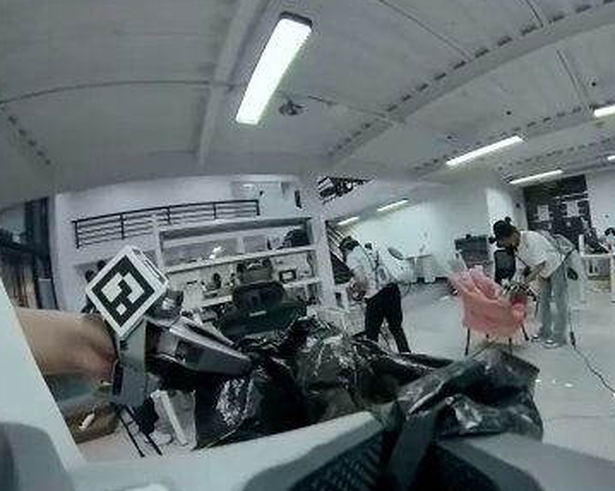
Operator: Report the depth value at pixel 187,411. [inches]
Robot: Roughly 97.0 inches.
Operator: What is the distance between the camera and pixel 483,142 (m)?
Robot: Pixel 483,142 sits about 3.672 meters away.
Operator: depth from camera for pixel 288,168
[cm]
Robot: Roughly 409.9 centimeters.
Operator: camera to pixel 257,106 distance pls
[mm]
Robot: 2159 millimeters from the camera.
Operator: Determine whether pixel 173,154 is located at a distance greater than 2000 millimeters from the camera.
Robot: Yes.
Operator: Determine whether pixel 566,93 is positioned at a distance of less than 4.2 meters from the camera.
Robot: Yes.
